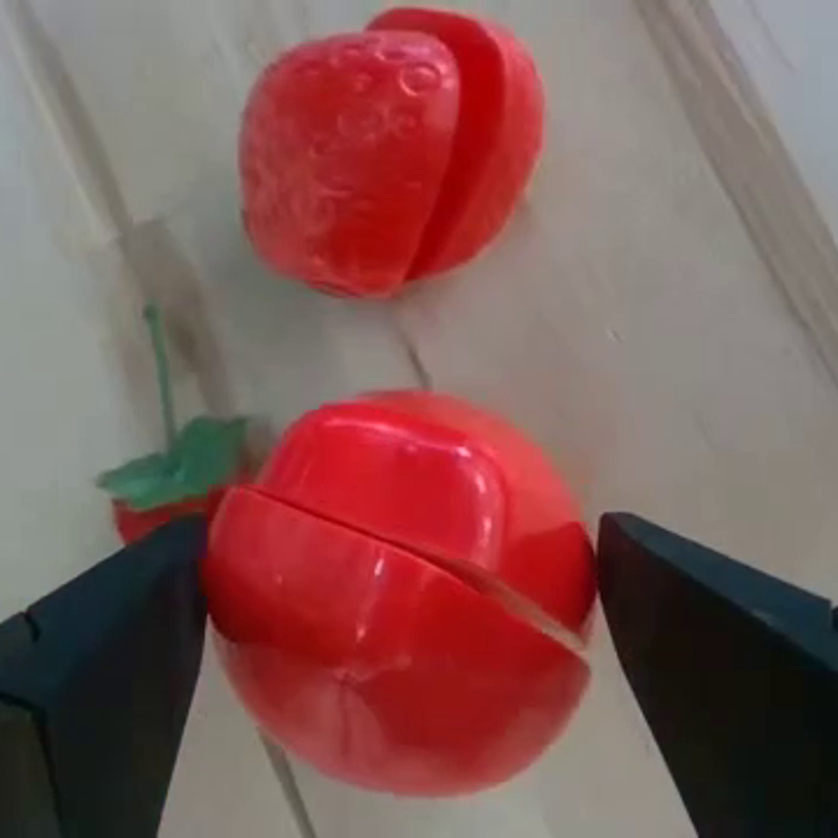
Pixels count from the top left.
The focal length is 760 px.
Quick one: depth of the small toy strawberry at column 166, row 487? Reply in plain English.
The small toy strawberry at column 166, row 487 is at a depth of 13.1 cm.
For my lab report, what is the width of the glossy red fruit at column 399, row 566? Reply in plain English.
The real-world width of the glossy red fruit at column 399, row 566 is close to 5.4 cm.
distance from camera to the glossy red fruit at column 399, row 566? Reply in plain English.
From the lens, the glossy red fruit at column 399, row 566 is about 9.1 cm away.
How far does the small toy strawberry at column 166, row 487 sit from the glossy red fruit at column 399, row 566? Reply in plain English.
From the glossy red fruit at column 399, row 566 to the small toy strawberry at column 166, row 487 it is 5.5 cm.
